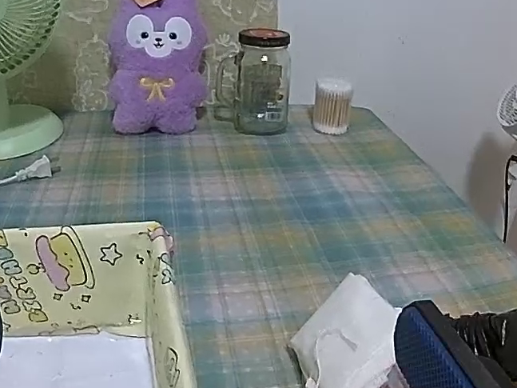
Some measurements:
Operator: For a narrow frame that holds only half the photo, left or right, which half should go in so the purple plush toy is excluded?
Robot: Right.
Operator: For someone facing the lens head-on, which arm, right or left, could reach the yellow cartoon-print storage box near 100,276 without crossing their body?
Robot: Right.
Operator: If the purple plush toy swapped spots with whatever lies at the centre of the frame, would the purple plush toy head left or right?
Robot: Right.
